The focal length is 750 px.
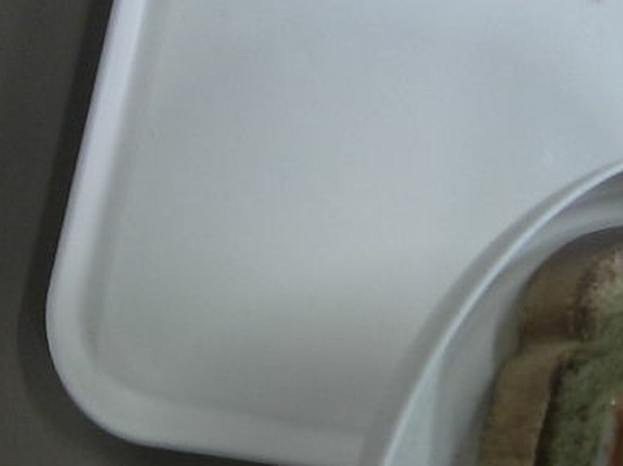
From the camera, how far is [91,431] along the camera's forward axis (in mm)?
215

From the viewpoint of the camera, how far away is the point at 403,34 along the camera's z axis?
253 mm

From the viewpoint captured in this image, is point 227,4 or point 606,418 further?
point 227,4

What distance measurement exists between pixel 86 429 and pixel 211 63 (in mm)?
114

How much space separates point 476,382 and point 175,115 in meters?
0.116

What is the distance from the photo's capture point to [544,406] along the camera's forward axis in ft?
0.540

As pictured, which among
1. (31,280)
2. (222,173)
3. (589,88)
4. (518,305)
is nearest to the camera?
(518,305)

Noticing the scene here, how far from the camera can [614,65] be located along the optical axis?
0.286 meters

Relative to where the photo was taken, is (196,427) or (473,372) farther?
(196,427)

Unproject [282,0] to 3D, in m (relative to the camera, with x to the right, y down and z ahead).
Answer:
(-0.009, -0.073, 0.237)

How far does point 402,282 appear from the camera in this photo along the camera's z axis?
0.253 m

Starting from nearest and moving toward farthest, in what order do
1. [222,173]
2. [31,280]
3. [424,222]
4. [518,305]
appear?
[518,305], [31,280], [222,173], [424,222]

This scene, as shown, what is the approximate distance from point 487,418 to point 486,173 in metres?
0.111

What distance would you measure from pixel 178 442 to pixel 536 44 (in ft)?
0.603

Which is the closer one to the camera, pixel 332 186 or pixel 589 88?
pixel 332 186

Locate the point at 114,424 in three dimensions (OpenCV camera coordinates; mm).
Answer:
(-57, 56, 216)

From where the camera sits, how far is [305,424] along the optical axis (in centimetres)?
23.9

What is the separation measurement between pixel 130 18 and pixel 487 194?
133mm

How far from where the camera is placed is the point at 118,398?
0.217m

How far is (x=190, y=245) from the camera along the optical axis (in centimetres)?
22.6

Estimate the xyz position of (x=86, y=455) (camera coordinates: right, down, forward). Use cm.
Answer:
(-6.5, 6.4, 21.5)

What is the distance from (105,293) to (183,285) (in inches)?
0.90

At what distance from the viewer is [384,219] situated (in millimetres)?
250
